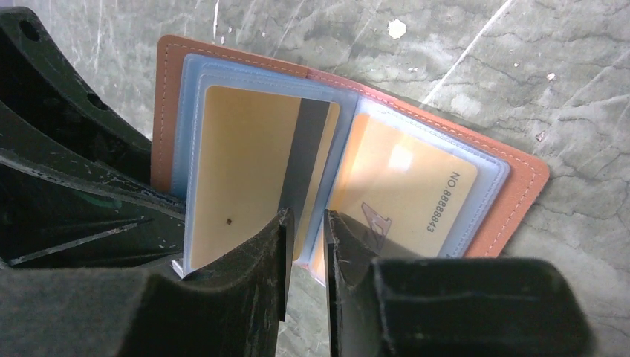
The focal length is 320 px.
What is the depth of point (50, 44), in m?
0.132
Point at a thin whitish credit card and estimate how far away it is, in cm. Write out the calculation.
Location: (403, 185)
Edges: (339, 168), (453, 221)
Span in the image = √((453 - 339)² + (221 - 168)²) = 126 px
Real span ≈ 5.4 cm
Distance from the camera = focal length × real span / span in the image = 320 × 5.4 / 126 = 13.7 cm
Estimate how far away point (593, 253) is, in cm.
9.9
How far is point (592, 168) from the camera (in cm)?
9.5
